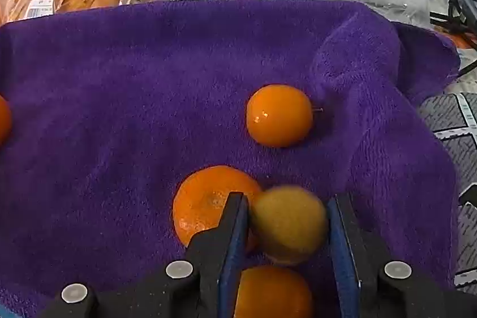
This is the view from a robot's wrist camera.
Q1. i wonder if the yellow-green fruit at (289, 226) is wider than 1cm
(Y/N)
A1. Y

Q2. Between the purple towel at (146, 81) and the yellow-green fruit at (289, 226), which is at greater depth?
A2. purple towel

